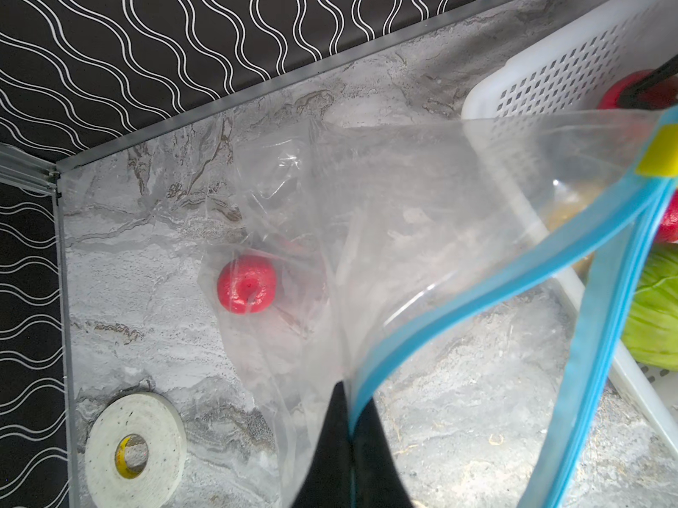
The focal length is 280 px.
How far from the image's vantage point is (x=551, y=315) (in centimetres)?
29.4

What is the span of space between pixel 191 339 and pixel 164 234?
5.29 inches

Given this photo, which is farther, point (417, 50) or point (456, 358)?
point (417, 50)

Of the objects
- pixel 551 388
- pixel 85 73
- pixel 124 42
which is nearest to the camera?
pixel 551 388

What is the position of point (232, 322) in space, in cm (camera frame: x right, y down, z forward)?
(-12.7, 7.6, 35.7)

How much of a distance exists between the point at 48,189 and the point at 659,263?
74.7 cm

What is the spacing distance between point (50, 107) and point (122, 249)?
0.640ft

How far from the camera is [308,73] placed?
40.4cm

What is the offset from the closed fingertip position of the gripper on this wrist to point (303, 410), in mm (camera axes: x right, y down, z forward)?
(-43, 116, 232)

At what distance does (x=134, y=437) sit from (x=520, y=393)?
433mm

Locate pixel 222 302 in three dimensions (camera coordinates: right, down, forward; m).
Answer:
(-0.134, 0.051, 0.344)

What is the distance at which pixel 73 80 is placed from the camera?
0.361m

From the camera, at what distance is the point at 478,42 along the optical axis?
1.142ft

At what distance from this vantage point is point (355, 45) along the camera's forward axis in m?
0.404

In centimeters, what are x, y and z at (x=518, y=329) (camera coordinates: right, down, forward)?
(19.5, 7.5, 29.8)

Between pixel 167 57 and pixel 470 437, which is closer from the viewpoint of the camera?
pixel 470 437

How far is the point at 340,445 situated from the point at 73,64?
487mm

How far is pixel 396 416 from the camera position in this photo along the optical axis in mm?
310

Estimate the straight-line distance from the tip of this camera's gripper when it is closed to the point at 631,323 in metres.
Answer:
0.257

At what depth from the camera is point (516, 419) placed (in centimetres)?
28.8

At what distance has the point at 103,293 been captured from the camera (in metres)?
0.395

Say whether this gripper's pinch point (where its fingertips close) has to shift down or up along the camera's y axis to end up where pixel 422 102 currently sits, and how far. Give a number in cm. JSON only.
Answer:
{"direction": "up", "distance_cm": 22.9}

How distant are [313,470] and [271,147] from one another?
1.218 ft

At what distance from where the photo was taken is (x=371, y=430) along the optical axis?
0.074 metres

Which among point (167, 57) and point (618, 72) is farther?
point (167, 57)

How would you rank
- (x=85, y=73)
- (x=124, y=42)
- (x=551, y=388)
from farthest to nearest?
(x=85, y=73) > (x=124, y=42) > (x=551, y=388)

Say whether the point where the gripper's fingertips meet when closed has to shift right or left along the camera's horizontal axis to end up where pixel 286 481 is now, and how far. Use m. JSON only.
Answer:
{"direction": "left", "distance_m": 0.060}
